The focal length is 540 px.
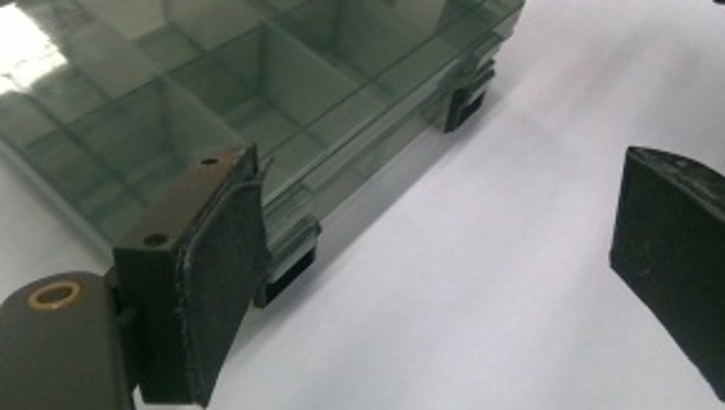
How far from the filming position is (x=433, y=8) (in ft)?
0.739

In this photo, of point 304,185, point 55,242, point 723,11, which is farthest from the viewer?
point 723,11

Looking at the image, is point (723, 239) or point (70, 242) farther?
point (70, 242)

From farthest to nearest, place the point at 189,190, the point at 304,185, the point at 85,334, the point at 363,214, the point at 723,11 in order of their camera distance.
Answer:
the point at 723,11 > the point at 363,214 > the point at 304,185 > the point at 189,190 > the point at 85,334

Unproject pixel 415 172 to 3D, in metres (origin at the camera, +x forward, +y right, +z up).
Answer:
(0.231, 0.023, 0.014)

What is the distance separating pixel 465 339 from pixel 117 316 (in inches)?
5.64

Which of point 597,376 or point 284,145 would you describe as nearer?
point 284,145

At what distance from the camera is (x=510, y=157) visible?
247 millimetres

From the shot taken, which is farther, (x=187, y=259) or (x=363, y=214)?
(x=363, y=214)

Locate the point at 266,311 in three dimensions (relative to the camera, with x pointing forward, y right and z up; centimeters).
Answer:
(18.6, -3.2, -3.6)

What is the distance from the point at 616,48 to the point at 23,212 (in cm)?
31.3

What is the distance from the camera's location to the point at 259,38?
0.694 ft

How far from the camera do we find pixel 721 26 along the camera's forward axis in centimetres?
35.1

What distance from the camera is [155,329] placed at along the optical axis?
2.89 inches

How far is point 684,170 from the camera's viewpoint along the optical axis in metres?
0.087

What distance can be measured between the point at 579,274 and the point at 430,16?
4.84 inches

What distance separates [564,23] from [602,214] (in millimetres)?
143

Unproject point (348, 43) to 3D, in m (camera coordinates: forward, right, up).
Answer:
(0.224, -0.006, 0.068)

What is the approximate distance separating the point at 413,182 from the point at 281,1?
94 millimetres

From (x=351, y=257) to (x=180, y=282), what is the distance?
0.438ft

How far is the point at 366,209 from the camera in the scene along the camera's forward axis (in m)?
0.216

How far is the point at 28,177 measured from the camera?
6.18 inches

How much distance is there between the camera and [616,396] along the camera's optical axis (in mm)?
190
